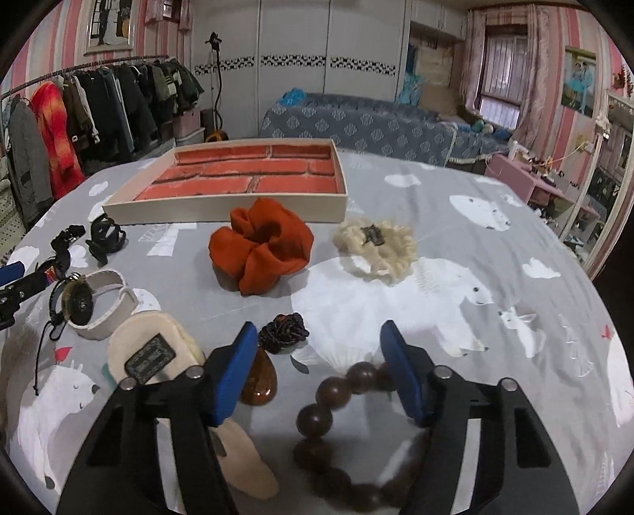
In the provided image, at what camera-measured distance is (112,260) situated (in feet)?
0.678

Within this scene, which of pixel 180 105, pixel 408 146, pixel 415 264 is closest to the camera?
pixel 415 264

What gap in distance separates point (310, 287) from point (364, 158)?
0.351 metres

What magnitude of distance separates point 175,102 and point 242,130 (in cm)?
152.9

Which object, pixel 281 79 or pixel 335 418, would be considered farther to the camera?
pixel 281 79

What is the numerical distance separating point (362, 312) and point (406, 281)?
0.177 ft

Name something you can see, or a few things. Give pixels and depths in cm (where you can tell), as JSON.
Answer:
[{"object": "cream scrunchie", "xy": [375, 250], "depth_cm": 20.1}, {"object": "orange scrunchie", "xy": [262, 246], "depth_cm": 17.3}, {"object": "amber teardrop pendant", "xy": [260, 378], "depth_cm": 12.8}, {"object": "red-lined jewelry tray", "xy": [224, 185], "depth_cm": 33.0}, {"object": "cream hair clip", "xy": [159, 357], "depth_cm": 10.5}, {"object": "brown wooden bead bracelet", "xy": [331, 396]}]

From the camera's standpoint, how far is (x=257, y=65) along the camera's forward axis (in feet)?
8.122

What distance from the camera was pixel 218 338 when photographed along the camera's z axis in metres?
0.155

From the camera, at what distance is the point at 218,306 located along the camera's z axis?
176mm

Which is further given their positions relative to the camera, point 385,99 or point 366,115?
point 385,99

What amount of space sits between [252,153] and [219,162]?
0.066m

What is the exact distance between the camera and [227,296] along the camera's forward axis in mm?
184

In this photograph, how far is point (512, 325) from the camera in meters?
0.160

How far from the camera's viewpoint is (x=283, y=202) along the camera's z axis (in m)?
0.247

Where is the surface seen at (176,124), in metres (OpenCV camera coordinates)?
(-1.596, -1.540, 2.112)

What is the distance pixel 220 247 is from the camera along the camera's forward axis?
0.586ft

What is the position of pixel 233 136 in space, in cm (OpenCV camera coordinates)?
(-124.7, -183.2, 315.1)
